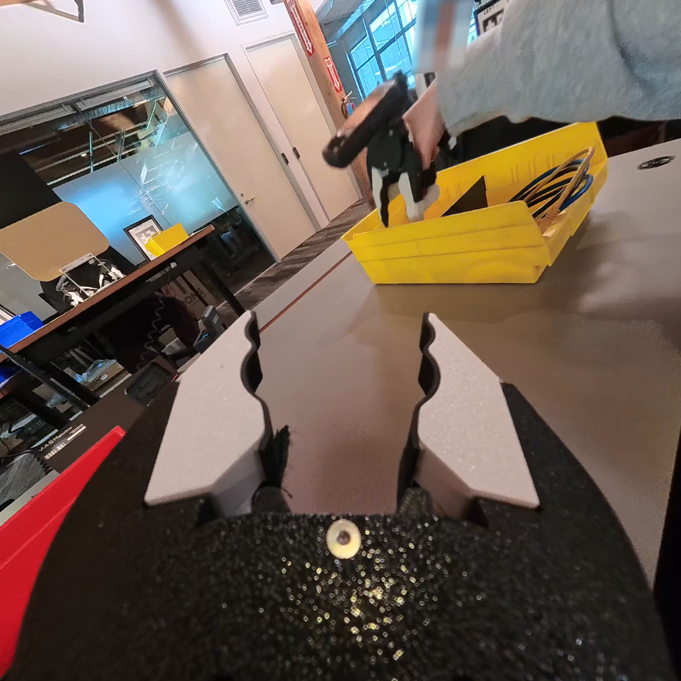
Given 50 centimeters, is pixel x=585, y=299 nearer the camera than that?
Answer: Yes
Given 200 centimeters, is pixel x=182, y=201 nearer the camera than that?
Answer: No
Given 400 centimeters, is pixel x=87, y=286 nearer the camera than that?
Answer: Yes
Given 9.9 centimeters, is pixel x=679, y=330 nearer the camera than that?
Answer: No
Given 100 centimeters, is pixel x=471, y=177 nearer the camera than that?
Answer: Yes
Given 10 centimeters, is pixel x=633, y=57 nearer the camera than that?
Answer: No
